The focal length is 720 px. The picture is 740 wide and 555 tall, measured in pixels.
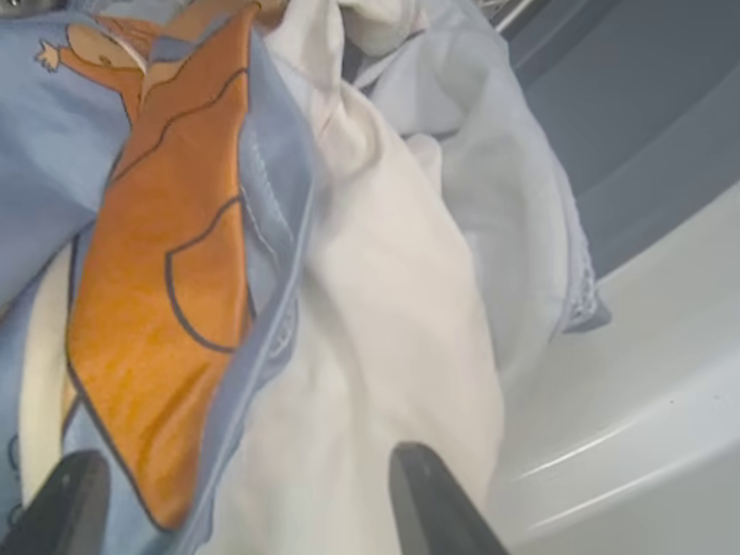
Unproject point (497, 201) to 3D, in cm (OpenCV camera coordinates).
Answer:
(2.5, -1.5, 15.0)

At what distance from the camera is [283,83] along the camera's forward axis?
157 millimetres

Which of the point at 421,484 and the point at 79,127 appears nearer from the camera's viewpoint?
the point at 421,484

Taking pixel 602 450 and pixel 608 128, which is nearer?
pixel 608 128

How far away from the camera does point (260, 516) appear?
0.144 metres

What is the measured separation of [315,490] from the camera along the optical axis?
145 millimetres

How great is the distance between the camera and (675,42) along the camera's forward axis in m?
0.163

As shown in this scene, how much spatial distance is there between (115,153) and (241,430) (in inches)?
3.11

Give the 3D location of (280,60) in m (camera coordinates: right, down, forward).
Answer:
(-0.020, -0.048, 0.161)

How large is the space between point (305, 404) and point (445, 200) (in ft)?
0.166

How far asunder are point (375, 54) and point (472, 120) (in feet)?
0.087

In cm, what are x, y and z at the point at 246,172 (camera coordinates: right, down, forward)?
(-2.6, -2.2, 14.8)

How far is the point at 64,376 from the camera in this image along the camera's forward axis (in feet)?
0.435

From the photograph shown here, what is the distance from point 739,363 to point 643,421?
3.0 cm

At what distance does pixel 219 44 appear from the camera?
170 millimetres

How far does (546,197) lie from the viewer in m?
0.149

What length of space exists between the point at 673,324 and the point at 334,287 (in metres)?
0.108

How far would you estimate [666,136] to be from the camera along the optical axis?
0.510 feet

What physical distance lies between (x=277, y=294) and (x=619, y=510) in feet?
0.495

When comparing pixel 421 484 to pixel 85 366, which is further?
pixel 85 366

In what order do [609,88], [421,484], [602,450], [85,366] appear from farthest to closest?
1. [602,450]
2. [609,88]
3. [85,366]
4. [421,484]

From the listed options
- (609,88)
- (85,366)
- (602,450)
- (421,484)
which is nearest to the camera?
(421,484)

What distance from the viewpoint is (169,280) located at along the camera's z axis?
14.0cm
